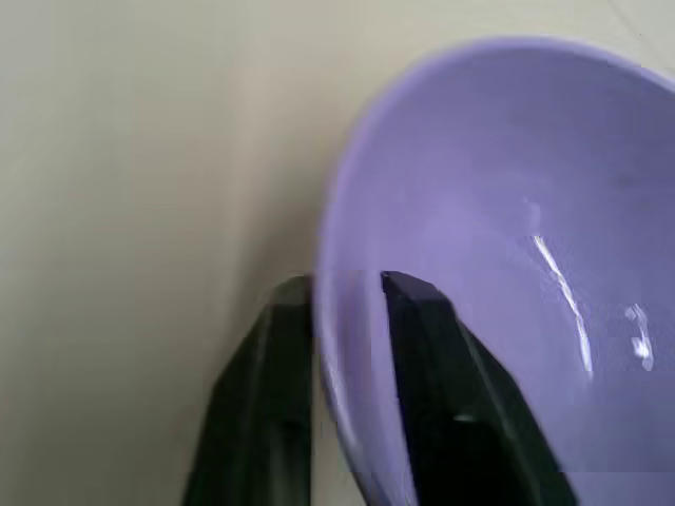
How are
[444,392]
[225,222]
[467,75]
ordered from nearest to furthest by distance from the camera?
[444,392], [467,75], [225,222]

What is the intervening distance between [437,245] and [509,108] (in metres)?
0.041

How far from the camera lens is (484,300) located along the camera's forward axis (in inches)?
5.14

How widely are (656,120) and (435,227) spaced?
69 millimetres

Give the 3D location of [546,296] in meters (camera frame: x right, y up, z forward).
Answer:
(0.070, -0.015, 0.135)

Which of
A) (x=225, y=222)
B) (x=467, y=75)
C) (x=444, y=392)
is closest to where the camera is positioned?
(x=444, y=392)

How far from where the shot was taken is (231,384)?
63 mm

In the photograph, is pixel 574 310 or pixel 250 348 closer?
pixel 250 348

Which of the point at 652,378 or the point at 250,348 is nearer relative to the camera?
the point at 250,348

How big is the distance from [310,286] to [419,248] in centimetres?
4.8

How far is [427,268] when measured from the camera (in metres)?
0.118

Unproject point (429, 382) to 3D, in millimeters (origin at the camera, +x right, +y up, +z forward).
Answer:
(15, -20, 64)

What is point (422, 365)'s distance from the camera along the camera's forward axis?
0.218 feet

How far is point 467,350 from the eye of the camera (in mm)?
68

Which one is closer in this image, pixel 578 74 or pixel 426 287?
pixel 426 287

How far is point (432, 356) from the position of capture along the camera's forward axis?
0.065 meters

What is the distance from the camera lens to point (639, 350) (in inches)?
5.19

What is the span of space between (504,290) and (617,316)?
38 mm

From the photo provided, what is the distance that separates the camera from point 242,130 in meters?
0.132

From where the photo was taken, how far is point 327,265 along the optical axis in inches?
3.11

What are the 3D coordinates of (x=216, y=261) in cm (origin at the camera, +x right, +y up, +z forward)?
(-3.3, -0.3, 11.8)

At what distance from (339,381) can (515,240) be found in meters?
0.086

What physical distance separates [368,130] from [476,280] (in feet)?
0.226
